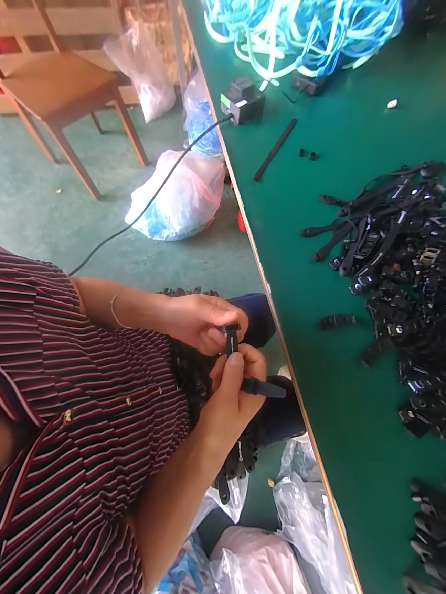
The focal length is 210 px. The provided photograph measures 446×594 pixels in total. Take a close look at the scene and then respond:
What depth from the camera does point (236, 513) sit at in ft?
1.34

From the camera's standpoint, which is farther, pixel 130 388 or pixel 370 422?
pixel 370 422

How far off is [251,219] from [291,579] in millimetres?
1038

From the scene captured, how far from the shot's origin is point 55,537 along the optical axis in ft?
0.52

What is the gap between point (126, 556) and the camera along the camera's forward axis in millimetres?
205

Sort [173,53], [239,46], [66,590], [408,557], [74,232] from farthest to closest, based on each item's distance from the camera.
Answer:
[173,53]
[74,232]
[239,46]
[408,557]
[66,590]

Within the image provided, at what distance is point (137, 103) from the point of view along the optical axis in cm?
151.4

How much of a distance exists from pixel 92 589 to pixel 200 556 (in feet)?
2.62

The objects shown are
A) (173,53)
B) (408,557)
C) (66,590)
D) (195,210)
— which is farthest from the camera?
(173,53)

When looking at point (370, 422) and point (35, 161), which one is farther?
point (35, 161)

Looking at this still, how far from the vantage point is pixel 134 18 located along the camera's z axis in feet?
4.29

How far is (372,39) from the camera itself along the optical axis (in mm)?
484

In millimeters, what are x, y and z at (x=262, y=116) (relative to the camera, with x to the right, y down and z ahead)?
(91, -416, 477)

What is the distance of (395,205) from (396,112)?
313 mm

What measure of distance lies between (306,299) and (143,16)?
2.09m

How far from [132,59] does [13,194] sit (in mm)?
1162

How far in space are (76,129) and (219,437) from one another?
2261 millimetres

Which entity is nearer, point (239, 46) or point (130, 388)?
point (130, 388)

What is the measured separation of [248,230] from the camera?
0.40 m

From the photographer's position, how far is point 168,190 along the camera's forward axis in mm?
910

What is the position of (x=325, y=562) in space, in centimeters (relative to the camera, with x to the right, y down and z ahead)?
(29.0, 75.4, 58.8)

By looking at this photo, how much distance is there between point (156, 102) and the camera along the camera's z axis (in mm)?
1488

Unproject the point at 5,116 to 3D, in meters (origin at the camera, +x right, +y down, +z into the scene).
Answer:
(-1.540, -1.277, 1.467)
